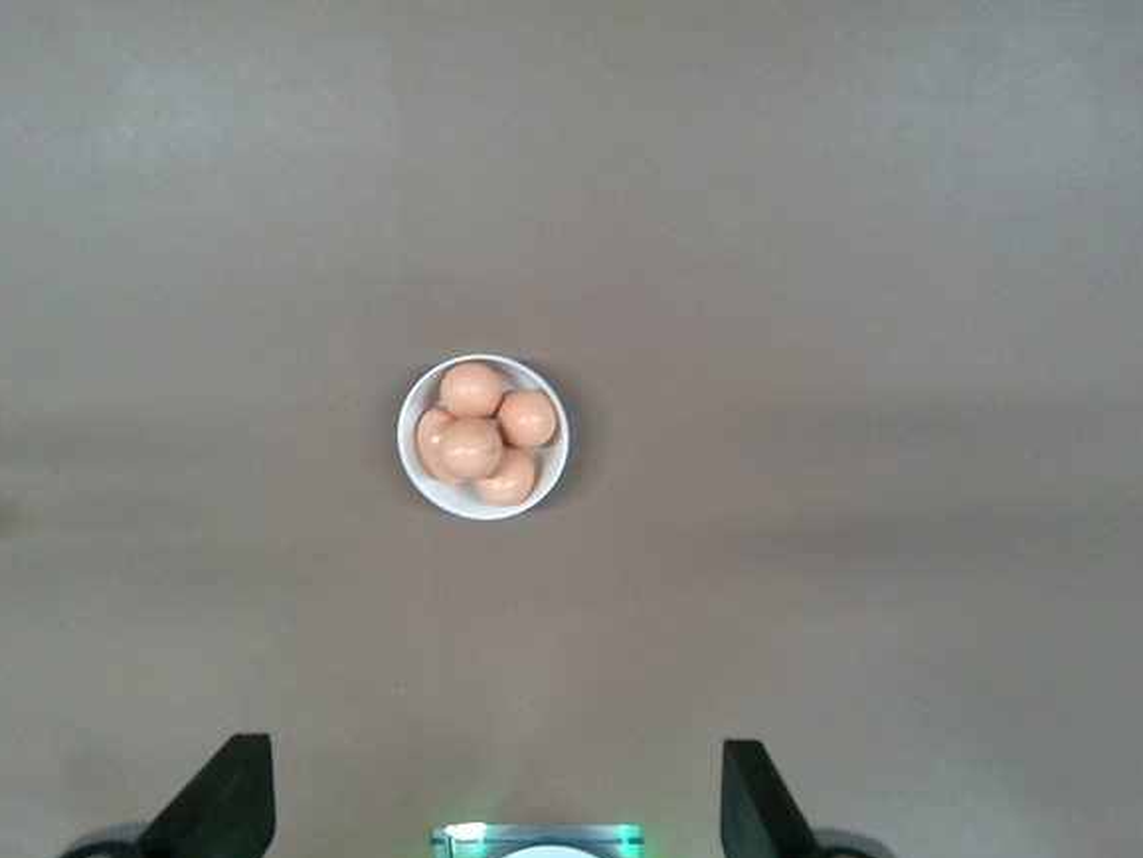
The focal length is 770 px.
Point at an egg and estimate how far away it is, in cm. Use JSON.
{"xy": [473, 384], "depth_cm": 52.1}
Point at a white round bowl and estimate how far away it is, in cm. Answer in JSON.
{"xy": [459, 499], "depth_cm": 56.1}
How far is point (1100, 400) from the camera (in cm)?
56.0
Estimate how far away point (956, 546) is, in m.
0.599
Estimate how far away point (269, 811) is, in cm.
15.2
